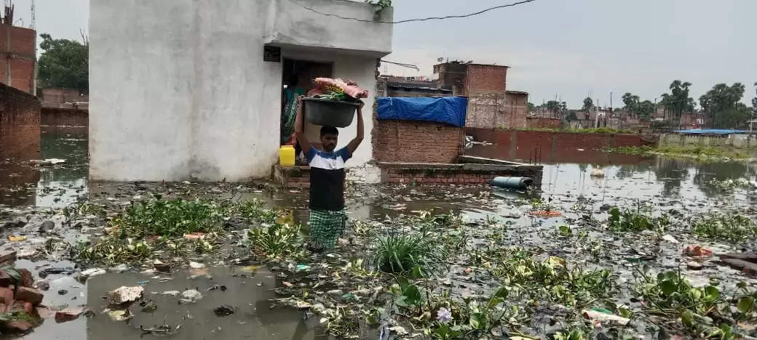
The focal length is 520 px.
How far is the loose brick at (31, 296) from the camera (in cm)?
339.5
